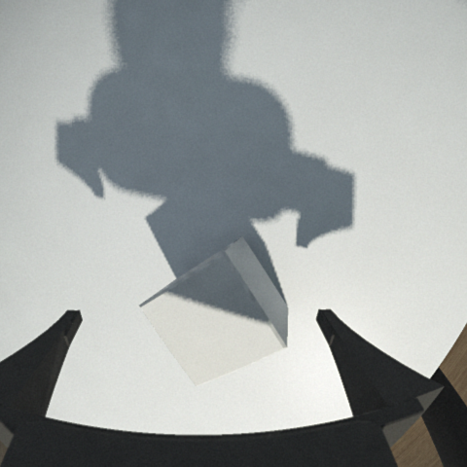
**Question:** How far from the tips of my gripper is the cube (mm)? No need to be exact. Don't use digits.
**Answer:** nine millimetres

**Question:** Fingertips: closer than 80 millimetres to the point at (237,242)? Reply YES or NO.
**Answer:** YES

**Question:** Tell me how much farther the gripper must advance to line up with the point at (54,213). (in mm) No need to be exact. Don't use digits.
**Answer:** ninety-eight millimetres

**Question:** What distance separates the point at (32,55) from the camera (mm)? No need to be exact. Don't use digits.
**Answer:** one hundred ninety-eight millimetres

